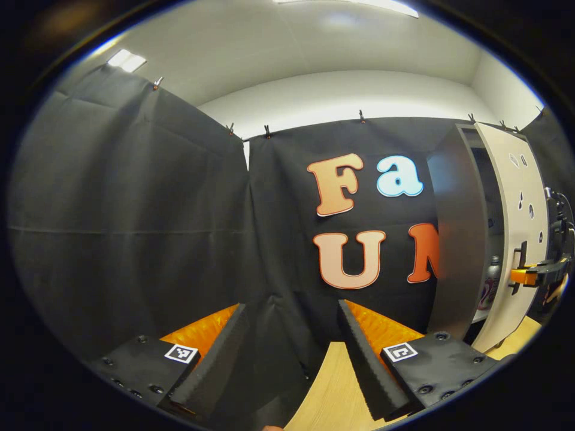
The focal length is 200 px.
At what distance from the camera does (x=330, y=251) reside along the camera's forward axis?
85.1 cm

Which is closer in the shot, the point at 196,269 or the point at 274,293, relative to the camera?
the point at 196,269

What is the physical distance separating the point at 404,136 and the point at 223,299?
1202mm

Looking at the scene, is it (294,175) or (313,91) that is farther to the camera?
(313,91)

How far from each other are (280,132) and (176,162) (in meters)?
0.668

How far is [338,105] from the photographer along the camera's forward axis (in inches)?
51.18

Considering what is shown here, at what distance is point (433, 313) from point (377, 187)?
0.701 meters

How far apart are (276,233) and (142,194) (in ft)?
2.125

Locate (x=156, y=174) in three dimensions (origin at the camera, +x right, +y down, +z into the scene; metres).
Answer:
(-0.398, -0.142, 0.472)

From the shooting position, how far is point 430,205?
690mm

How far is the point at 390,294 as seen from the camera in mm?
705

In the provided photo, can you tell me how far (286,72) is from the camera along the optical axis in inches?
59.99

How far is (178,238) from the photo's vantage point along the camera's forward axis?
52.8cm

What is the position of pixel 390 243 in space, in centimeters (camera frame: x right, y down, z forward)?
(44.8, 13.8, 74.4)

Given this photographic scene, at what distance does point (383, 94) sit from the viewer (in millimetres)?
1162

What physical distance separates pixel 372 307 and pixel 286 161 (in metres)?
0.946

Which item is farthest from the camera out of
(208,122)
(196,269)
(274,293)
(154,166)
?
(274,293)

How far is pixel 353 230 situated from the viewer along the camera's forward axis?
0.821 m

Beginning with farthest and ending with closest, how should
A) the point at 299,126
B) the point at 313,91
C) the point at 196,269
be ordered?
the point at 313,91 > the point at 299,126 > the point at 196,269

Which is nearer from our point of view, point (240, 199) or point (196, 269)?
point (196, 269)

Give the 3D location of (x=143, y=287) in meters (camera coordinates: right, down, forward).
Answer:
(-0.380, 0.212, 0.362)

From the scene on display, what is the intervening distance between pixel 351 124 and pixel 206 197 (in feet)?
2.811

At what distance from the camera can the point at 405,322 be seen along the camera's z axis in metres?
0.642
